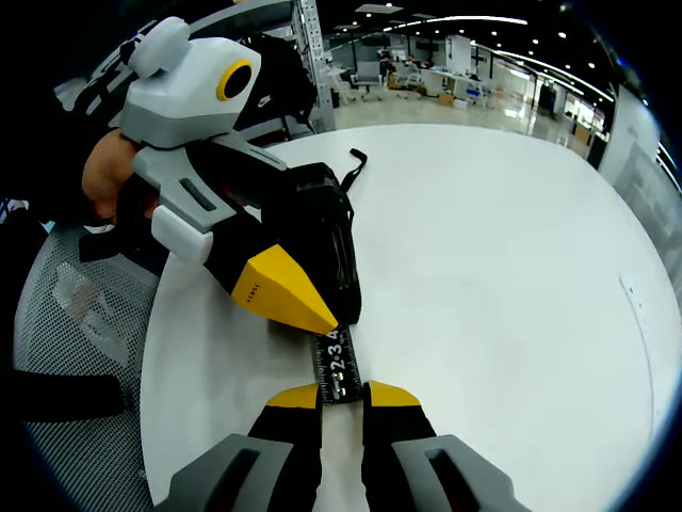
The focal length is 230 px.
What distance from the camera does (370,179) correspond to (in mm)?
232

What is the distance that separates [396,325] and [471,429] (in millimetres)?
86

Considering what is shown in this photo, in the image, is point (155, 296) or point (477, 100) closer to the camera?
point (155, 296)

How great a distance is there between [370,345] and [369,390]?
0.042 meters

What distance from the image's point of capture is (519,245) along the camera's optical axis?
0.530 feet

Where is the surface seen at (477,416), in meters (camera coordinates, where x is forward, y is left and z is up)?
(0.098, -0.081, -0.089)

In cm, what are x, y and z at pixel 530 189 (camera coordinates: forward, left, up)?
(20.6, -24.1, 10.6)

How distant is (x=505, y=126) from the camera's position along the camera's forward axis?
216.5 centimetres

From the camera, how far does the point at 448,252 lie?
0.548 feet

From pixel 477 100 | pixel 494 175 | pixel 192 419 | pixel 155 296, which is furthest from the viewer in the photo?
pixel 477 100

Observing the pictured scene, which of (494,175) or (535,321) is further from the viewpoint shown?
(494,175)

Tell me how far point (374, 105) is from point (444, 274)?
11.395 ft

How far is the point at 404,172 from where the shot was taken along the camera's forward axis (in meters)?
0.236

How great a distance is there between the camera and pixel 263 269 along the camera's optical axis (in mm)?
88

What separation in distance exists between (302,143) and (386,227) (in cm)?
28.5

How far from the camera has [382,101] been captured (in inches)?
107.18

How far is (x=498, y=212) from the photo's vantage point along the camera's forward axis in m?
0.186
